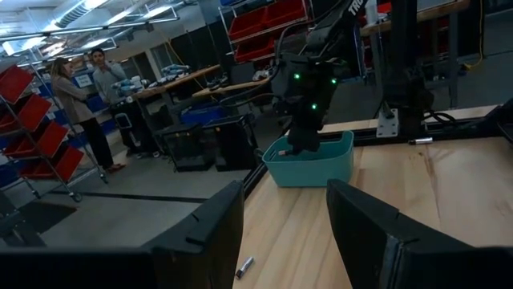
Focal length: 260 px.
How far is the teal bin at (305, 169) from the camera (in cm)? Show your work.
Actual size ≈ 19.0 cm
Opposite edges: (266, 165), (353, 157)
Size in pixels = √((353 − 266)² + (165 − 157)²) = 87 px
Distance = focal length × actual size / size in pixels = 260 × 19.0 / 87 = 56.8 cm
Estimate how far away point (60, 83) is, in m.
3.16
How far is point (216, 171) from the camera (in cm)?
285.1
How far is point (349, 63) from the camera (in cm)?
48.2
